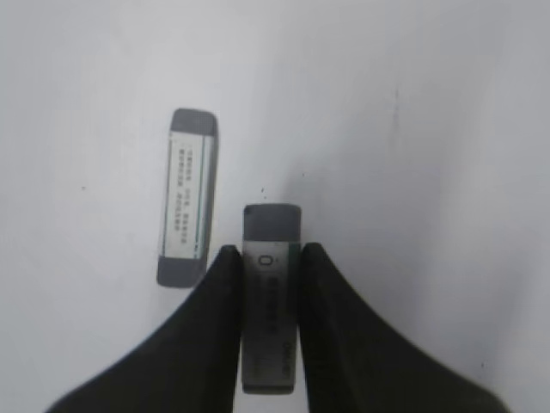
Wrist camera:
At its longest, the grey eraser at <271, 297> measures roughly 0.049 meters.
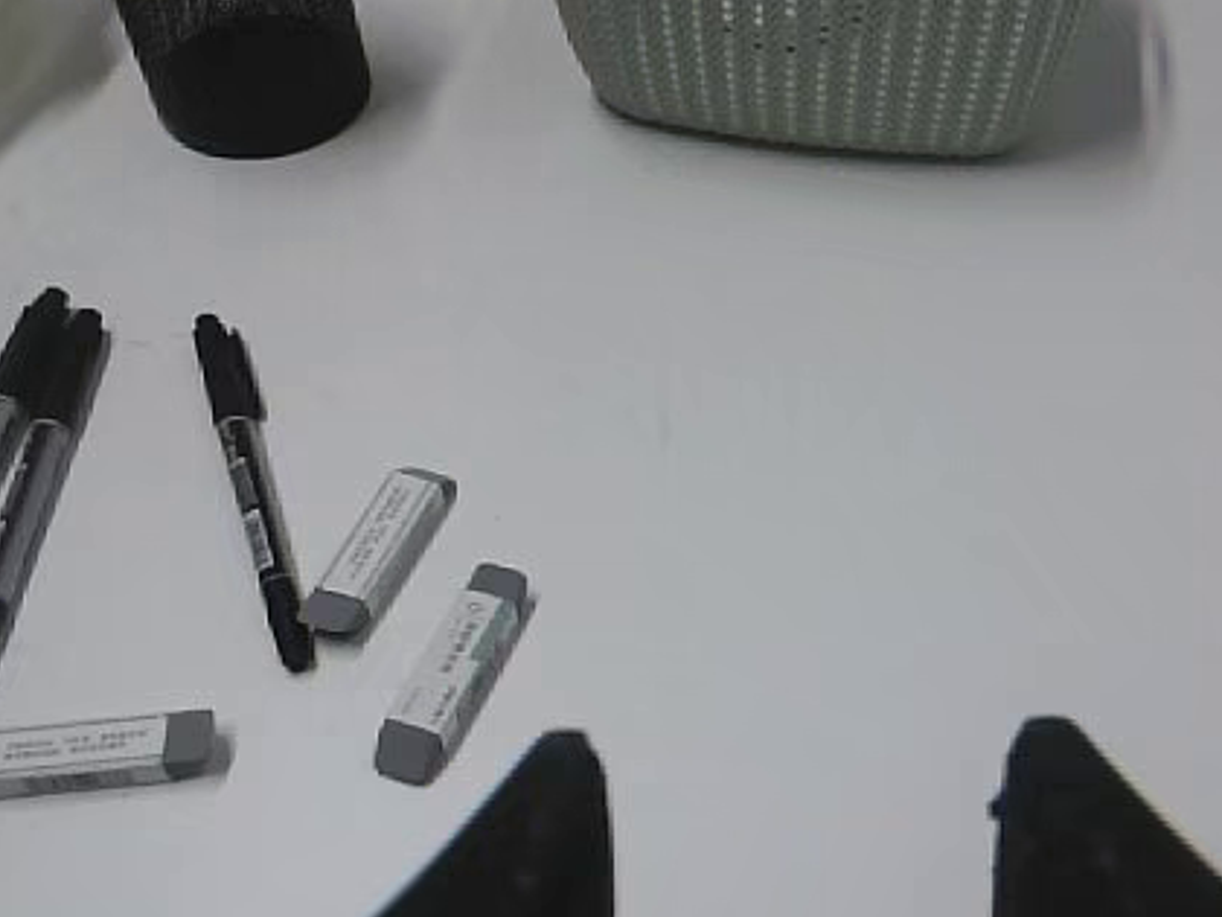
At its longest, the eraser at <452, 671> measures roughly 0.063 meters.
